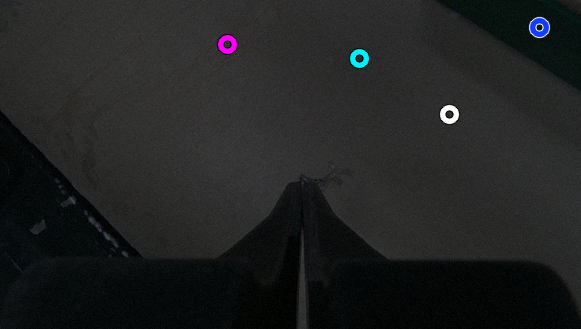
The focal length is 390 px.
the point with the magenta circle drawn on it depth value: 0.233 m
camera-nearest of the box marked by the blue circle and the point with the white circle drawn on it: the box marked by the blue circle
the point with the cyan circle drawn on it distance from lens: 0.214 m
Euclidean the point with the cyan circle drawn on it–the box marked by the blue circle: 0.087 m
